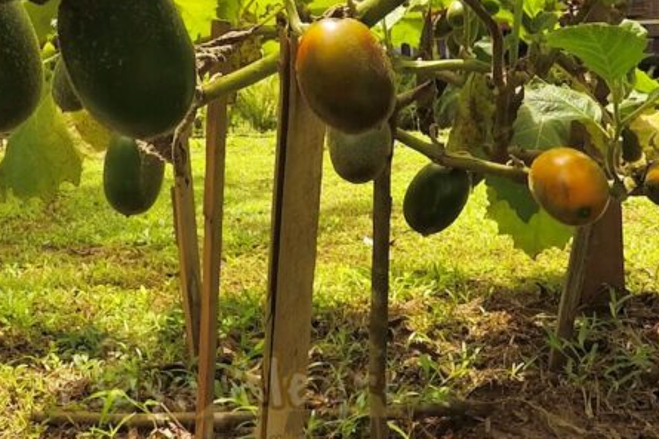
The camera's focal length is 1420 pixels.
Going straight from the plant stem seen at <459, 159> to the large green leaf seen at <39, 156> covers 28.1 cm.
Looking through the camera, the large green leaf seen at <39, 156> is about 96.1 cm away.
